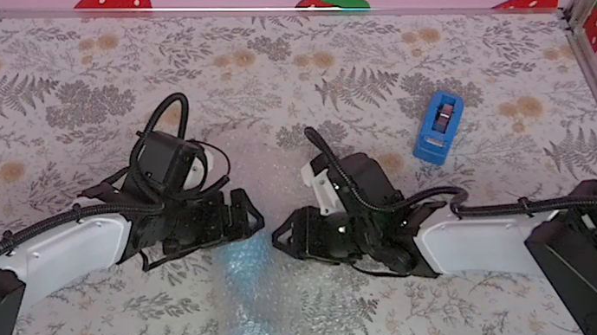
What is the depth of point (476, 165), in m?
1.028
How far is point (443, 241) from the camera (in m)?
0.661
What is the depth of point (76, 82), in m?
1.138
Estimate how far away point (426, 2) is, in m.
1.260
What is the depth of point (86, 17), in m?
1.242
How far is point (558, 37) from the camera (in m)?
1.213
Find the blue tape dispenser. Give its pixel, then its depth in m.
(440, 126), 1.028 m
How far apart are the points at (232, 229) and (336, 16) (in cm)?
58.1
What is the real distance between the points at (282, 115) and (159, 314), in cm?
38.4
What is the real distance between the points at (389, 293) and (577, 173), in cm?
38.4
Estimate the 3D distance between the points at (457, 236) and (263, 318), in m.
0.291
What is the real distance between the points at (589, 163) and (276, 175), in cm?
51.1
